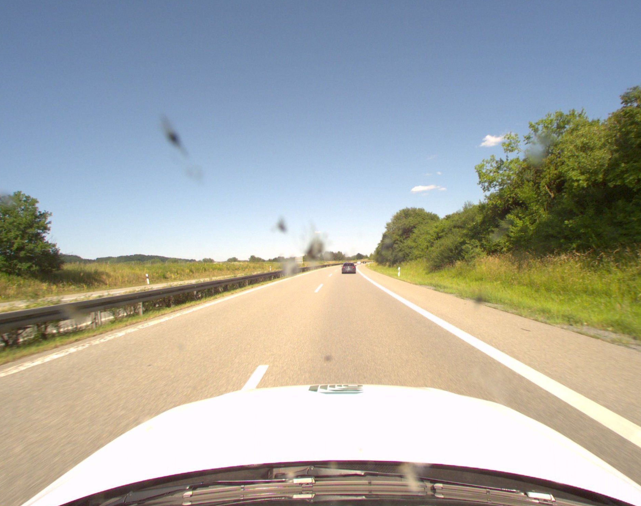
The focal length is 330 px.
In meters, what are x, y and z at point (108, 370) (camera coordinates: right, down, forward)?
(-3.01, 1.66, 4.80)

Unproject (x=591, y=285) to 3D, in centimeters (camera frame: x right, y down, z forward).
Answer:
(965, 114, 1141)

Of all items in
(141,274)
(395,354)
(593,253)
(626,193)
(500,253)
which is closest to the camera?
(395,354)

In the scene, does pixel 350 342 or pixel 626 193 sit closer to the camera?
pixel 350 342

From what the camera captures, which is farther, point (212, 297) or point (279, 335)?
point (212, 297)

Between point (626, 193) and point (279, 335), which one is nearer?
point (279, 335)

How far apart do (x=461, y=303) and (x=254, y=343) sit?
8.05m

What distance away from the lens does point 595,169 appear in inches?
479

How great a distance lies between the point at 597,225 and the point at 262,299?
13.9 meters

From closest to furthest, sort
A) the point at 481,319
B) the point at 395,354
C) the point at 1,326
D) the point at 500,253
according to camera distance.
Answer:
the point at 395,354 < the point at 1,326 < the point at 481,319 < the point at 500,253

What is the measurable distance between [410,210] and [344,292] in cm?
5459

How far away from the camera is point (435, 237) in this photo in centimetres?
3764

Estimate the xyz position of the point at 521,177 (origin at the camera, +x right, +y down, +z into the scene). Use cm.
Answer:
(1260, -466, 2039)

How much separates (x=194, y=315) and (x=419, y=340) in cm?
643

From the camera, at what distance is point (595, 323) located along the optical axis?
7526mm

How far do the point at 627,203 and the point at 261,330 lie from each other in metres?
14.5

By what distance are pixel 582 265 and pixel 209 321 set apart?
14.1 meters

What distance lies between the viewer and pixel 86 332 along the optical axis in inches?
294

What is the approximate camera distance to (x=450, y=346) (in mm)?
5757

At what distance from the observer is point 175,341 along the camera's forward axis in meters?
6.54

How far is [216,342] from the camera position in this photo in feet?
20.8

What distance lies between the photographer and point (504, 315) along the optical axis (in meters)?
8.80

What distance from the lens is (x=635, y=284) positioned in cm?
996
